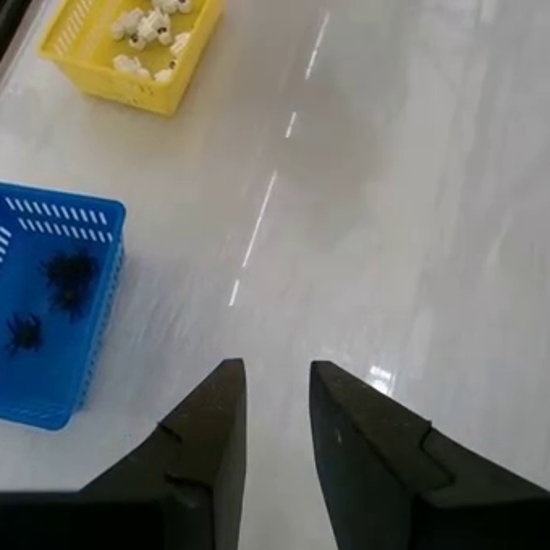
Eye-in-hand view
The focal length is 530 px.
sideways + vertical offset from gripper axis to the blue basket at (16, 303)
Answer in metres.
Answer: 0.171 m left and 0.087 m down
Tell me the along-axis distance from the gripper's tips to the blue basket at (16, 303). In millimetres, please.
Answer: 267 mm
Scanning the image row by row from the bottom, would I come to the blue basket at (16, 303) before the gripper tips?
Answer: no
